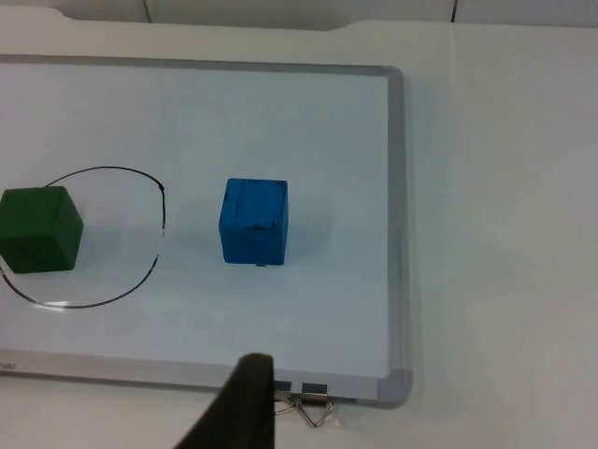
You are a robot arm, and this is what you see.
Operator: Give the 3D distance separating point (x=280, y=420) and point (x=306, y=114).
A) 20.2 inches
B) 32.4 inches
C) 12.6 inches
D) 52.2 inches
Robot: C
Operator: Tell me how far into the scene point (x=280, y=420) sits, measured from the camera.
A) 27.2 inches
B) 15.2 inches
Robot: B
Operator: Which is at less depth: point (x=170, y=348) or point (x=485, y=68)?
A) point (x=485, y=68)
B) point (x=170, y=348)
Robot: B
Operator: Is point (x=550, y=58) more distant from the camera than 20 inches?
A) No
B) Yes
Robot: B
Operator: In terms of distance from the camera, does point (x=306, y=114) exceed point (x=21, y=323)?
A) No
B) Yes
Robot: B
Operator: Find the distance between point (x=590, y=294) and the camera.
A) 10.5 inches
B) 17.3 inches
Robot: B
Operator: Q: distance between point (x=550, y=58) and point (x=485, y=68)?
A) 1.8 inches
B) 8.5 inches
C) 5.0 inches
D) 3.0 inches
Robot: D
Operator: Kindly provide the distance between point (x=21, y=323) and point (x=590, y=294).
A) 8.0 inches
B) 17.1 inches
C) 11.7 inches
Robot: B
